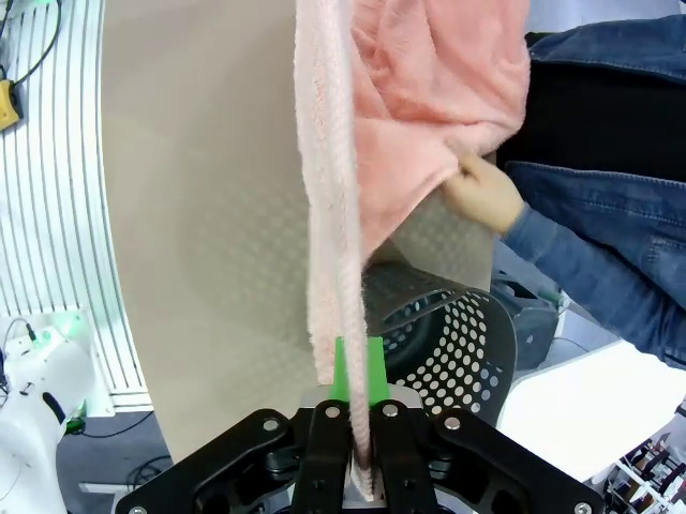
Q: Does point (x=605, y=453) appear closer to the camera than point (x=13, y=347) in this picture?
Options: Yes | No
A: No
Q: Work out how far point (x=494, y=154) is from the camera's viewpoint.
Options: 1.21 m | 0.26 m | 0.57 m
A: 0.57 m
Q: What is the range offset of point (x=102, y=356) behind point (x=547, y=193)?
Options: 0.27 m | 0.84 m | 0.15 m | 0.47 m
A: 0.15 m
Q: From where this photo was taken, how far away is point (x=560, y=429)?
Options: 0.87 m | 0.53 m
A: 0.87 m
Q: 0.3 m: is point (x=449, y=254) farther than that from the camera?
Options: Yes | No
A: Yes
